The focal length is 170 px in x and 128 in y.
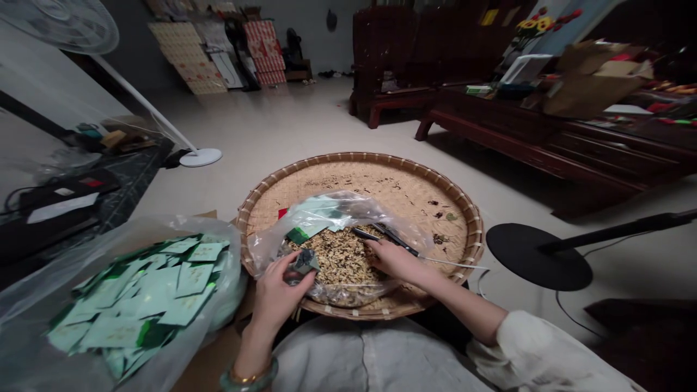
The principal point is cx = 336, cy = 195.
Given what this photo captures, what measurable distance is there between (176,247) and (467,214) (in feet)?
2.679

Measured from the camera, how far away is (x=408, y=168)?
662 mm

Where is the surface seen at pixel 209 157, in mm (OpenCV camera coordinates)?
(-1180, -466, 1575)

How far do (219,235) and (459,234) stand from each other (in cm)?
65.7

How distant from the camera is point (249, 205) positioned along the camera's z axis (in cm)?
55.7

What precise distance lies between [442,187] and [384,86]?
5.740 feet

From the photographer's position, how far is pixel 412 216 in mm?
528

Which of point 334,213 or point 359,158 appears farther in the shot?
point 359,158

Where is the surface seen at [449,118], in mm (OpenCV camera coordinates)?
(916, -826, 1379)

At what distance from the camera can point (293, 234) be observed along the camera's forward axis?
0.435 m

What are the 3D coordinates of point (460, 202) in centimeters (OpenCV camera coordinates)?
(37.2, 2.7, 50.7)

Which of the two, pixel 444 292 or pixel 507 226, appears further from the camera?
pixel 507 226

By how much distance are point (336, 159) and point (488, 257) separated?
990 millimetres

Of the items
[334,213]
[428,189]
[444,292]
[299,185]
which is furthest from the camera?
[299,185]

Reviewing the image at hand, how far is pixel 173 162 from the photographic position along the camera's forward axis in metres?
1.595

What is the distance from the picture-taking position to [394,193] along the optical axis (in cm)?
60.2

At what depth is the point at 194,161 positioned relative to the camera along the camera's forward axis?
153.4cm

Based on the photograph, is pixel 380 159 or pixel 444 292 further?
pixel 380 159

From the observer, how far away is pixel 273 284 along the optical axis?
0.255 metres

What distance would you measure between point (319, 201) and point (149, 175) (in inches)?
74.04

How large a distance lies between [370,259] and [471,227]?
0.294 metres

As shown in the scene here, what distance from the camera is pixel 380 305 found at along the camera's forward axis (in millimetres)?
351

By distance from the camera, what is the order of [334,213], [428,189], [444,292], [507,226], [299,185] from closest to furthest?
1. [444,292]
2. [334,213]
3. [428,189]
4. [299,185]
5. [507,226]
